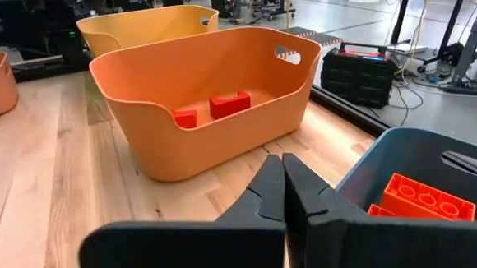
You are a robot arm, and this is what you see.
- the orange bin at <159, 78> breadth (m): 0.236
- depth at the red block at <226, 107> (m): 0.418
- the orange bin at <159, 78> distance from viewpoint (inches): 16.0
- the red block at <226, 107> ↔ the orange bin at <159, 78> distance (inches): 4.4
